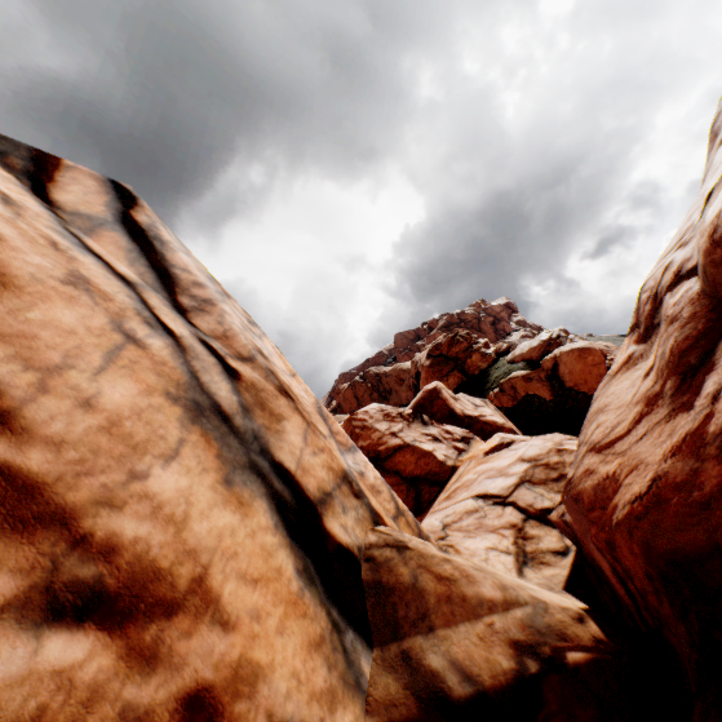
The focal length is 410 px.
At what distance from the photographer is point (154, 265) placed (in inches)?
305

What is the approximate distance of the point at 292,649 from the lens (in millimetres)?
4905

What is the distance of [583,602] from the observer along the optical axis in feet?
26.8

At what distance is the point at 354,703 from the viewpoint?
520 cm

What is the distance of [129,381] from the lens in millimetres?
5202

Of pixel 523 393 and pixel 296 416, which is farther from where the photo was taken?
pixel 523 393

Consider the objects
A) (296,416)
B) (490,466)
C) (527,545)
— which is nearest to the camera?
(296,416)

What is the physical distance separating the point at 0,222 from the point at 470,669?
321 inches

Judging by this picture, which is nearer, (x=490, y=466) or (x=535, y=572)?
(x=535, y=572)

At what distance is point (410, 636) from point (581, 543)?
4498 mm

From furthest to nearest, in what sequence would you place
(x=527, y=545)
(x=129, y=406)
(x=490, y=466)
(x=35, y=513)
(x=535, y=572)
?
(x=490, y=466)
(x=527, y=545)
(x=535, y=572)
(x=129, y=406)
(x=35, y=513)

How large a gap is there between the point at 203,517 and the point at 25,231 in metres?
4.31

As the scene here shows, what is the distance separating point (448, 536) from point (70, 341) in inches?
393

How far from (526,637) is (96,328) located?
6983mm

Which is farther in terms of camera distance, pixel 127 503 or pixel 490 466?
pixel 490 466

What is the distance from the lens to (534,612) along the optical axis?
6057mm

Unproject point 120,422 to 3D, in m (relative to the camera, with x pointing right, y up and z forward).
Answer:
(-2.66, -0.68, 4.75)

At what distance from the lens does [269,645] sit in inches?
184

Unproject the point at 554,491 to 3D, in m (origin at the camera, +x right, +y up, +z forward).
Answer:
(5.71, -3.81, 12.10)

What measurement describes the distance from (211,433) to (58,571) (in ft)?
8.24

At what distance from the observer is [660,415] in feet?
21.1

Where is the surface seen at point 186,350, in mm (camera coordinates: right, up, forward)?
(-2684, 173, 6504)

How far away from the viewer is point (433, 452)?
20.2 meters
